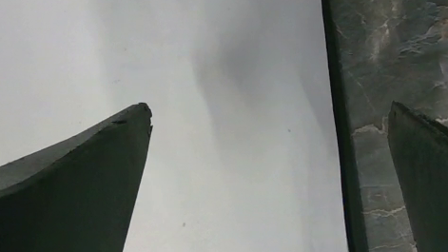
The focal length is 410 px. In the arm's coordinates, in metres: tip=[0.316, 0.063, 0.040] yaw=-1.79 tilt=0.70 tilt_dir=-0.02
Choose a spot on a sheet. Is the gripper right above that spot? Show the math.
Sheet: pixel (156, 46)
Where the gripper would land: (280, 89)
Error right in the picture ≈ -0.056 m
Error up in the picture ≈ 0.018 m
Picture right, in the arm's axes = (cos(yaw), sin(yaw)) = (cos(-1.79), sin(-1.79)) = (-0.217, -0.976)
Picture up, in the arm's axes = (-sin(yaw), cos(yaw)) = (0.976, -0.217)
Move = error right * picture right + error up * picture up = -0.056 * (-0.217, -0.976) + 0.018 * (0.976, -0.217) = (0.030, 0.051) m
Target = tip + move = (0.316, 0.063) + (0.030, 0.051) = (0.346, 0.114) m
Distance to move = sqrt(0.030^2 + 0.051^2) = 0.059 m
Lined up (within 0.02 m)? 0.059 >= 0.02, so no
